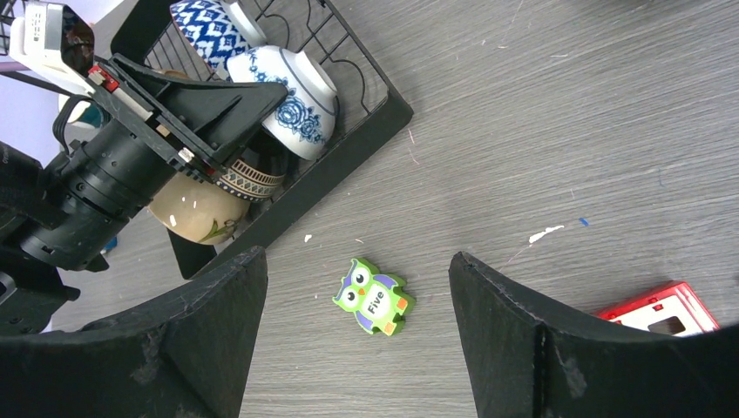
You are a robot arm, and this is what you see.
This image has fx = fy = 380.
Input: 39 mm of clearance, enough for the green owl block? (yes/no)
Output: no
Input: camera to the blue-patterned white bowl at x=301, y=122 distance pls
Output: roughly 316 mm
